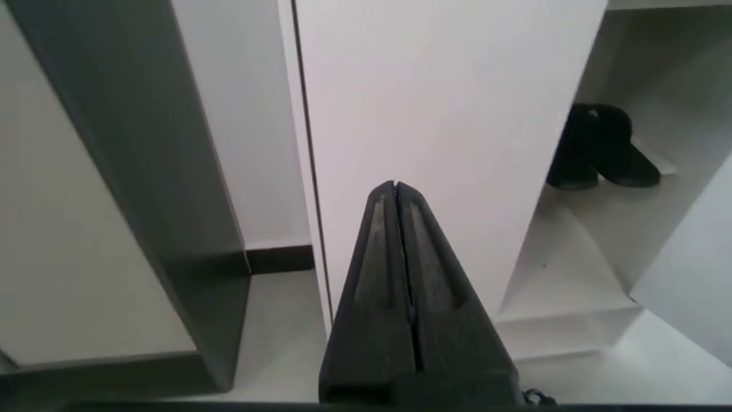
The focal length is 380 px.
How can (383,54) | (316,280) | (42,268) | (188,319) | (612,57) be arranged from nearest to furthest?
(383,54) < (42,268) < (188,319) < (612,57) < (316,280)

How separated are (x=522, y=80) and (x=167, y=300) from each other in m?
0.49

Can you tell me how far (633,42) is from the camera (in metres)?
0.60

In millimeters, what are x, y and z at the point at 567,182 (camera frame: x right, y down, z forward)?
(268, -38, 492)

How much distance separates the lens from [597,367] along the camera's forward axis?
0.69 meters

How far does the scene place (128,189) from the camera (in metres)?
0.39

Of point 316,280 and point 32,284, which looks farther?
point 316,280

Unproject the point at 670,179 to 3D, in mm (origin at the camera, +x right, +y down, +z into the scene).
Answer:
(444, -46, 538)

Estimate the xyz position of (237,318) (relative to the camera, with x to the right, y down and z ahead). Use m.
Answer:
(-0.253, 0.212, 0.735)

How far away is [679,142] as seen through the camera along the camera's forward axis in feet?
1.72

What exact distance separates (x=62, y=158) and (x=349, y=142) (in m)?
0.27

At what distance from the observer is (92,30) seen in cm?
34.5

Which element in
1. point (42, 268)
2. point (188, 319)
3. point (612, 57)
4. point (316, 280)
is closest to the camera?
point (42, 268)

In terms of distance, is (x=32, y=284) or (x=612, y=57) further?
(x=612, y=57)

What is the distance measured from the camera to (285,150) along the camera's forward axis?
0.69 m

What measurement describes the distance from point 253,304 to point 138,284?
0.38 metres

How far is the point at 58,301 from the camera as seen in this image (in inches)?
18.22

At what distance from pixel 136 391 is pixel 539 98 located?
747 mm

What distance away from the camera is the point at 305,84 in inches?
13.15

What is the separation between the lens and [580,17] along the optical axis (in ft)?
1.06

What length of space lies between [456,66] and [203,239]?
46.0 centimetres

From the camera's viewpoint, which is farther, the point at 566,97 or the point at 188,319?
the point at 188,319

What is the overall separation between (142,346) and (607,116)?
776mm
